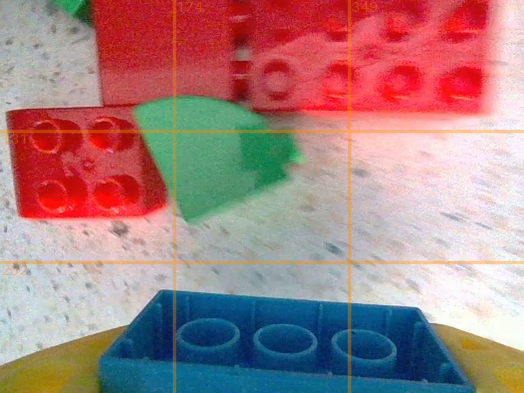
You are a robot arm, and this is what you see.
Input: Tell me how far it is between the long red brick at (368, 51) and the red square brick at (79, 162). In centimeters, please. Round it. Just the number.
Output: 8
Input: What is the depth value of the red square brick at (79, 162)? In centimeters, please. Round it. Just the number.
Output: 11
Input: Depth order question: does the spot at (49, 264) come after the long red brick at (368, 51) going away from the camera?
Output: Yes.
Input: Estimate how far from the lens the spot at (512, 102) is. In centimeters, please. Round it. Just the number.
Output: 12
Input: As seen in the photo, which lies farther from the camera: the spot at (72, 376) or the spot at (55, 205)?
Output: spot at (55, 205)
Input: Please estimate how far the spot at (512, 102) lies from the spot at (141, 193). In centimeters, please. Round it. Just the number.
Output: 11
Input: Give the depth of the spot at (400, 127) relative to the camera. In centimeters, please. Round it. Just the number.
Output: 12
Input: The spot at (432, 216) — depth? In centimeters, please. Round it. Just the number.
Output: 12
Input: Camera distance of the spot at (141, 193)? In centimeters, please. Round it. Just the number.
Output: 11
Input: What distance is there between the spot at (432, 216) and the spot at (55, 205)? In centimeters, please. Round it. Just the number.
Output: 11
